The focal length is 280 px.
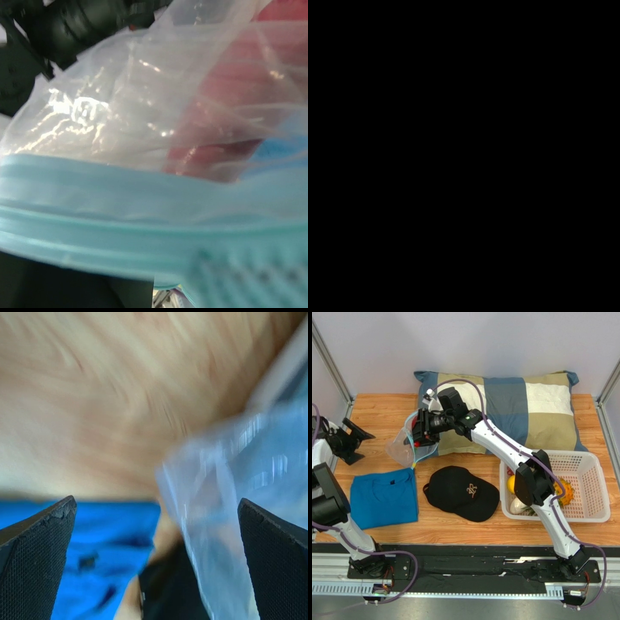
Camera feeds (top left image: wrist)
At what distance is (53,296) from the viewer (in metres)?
0.036

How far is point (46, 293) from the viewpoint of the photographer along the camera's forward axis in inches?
1.38

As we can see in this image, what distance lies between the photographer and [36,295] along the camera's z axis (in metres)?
0.033

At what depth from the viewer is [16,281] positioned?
0.108 feet

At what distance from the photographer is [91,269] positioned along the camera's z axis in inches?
1.92
